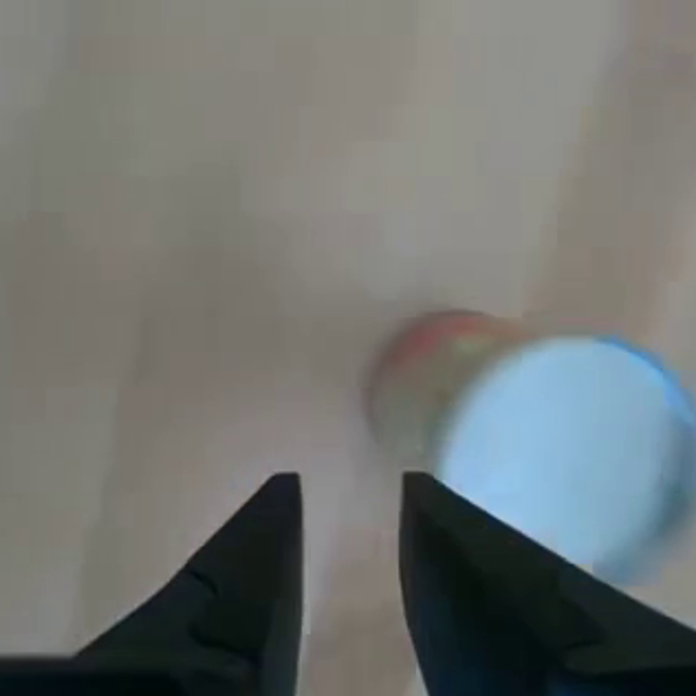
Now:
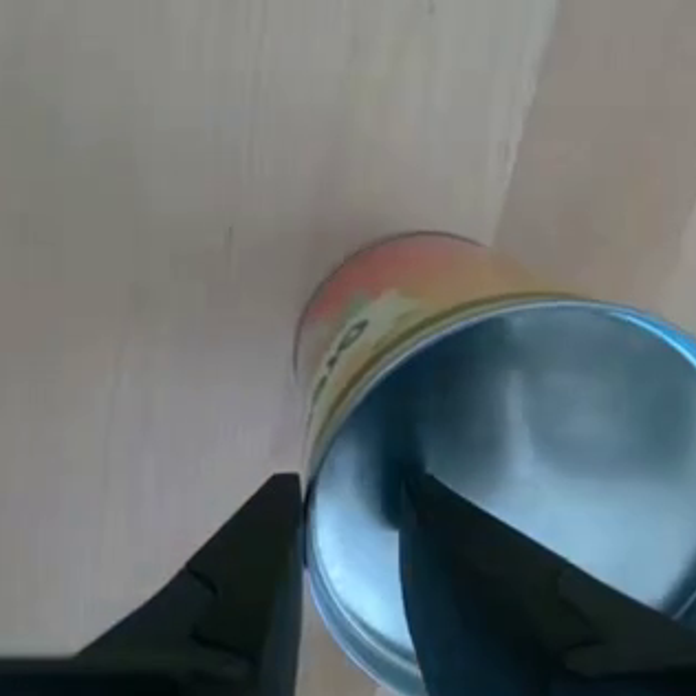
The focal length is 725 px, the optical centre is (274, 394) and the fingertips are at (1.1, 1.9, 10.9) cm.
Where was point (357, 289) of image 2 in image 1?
[420, 349]
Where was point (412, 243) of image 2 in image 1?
[457, 319]
